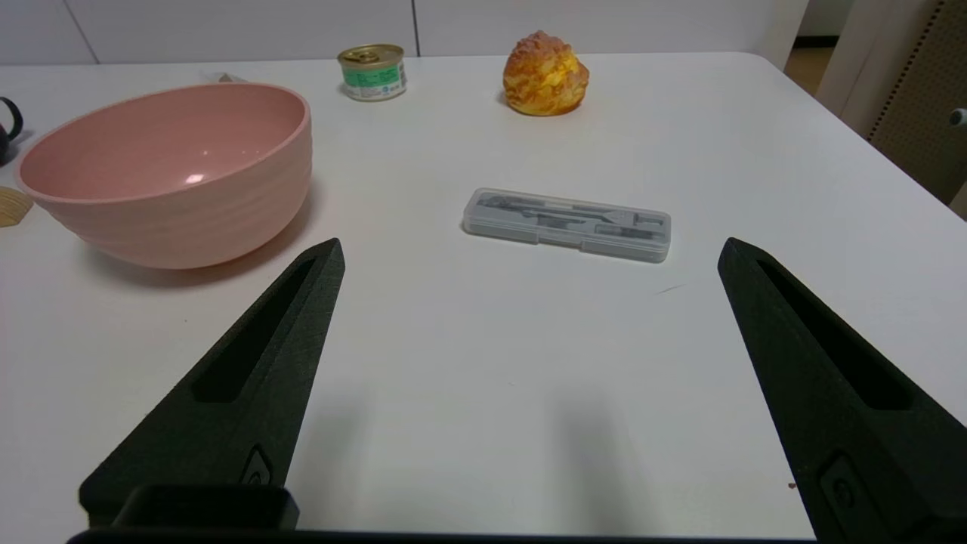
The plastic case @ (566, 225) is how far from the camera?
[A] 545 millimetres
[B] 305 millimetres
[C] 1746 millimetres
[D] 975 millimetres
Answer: [B]
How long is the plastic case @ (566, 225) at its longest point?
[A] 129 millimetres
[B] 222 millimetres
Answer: [A]
